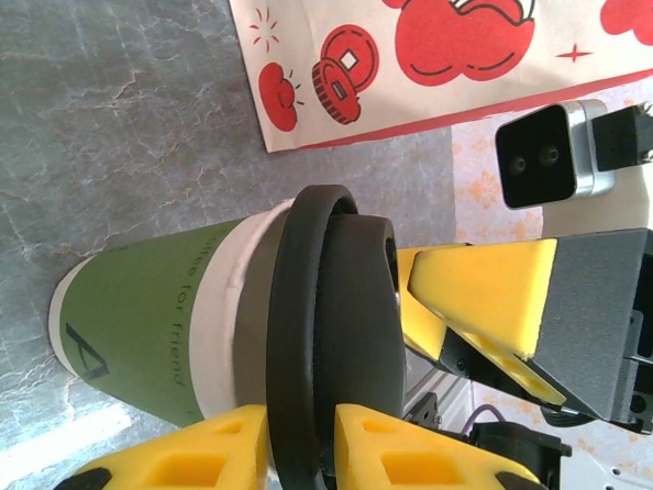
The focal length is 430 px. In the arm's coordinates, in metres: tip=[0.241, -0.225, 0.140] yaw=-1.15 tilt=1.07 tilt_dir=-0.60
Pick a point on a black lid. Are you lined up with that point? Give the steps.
Black lid: at (328, 329)
Spot straight below the gripper: (223, 407)
Error right in the image ≈ 0.006 m
Error up in the image ≈ 0.020 m
Image right, in the arm's axes = (cos(yaw), sin(yaw)) = (cos(-1.15), sin(-1.15)) = (0.408, -0.913)
Image up, in the arm's axes = (-sin(yaw), cos(yaw)) = (0.913, 0.408)
Move = error right × image right + error up × image up = 0.006 × (0.408, -0.913) + 0.020 × (0.913, 0.408) = (0.021, 0.003) m
New position = tip + move = (0.241, -0.225) + (0.021, 0.003) = (0.262, -0.222) m
Length of the move = √(0.021² + 0.003²) = 0.021 m
Lined up (within 0.02 m)? 0.021 ≥ 0.02, so no
